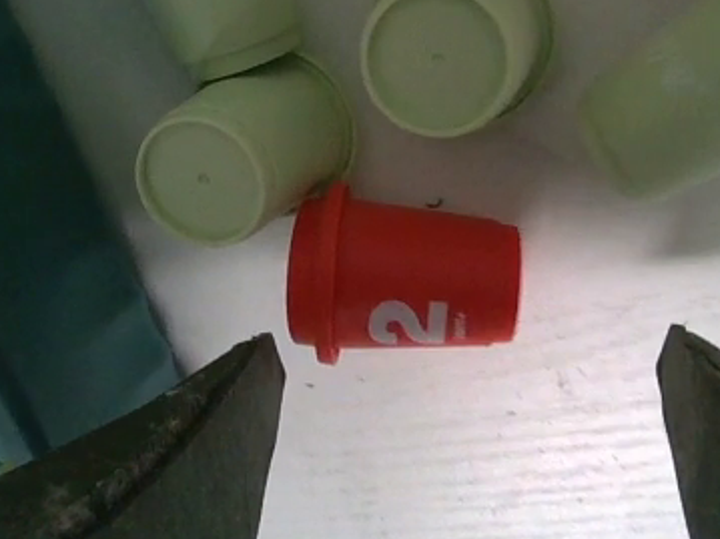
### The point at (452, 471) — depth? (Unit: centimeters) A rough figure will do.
19 cm.

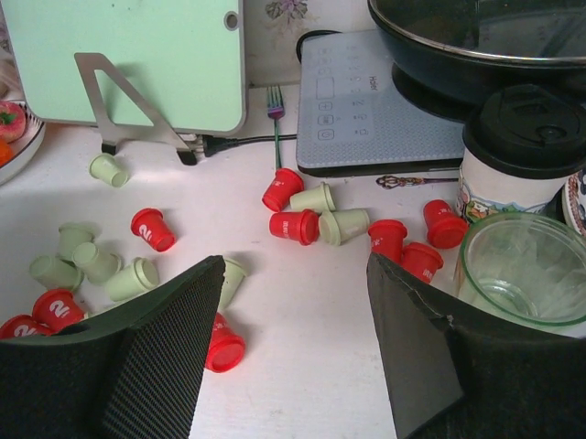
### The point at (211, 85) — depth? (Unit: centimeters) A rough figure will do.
40 cm.

